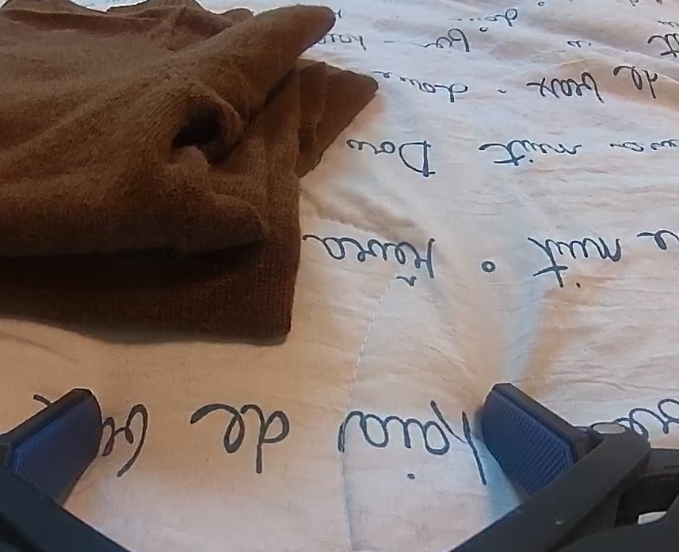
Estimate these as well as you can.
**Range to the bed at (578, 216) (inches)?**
Around 7.7 inches.

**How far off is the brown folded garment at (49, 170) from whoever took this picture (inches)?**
I'd say 6.0 inches.

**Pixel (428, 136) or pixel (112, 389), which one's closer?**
I'd say pixel (112, 389).

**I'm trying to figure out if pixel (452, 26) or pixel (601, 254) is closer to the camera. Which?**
Closer: pixel (601, 254)

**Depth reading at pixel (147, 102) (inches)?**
6.3 inches, roughly.

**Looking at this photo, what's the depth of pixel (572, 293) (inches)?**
Approximately 6.7 inches.

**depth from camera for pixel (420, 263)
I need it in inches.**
Somewhere near 7.2 inches.

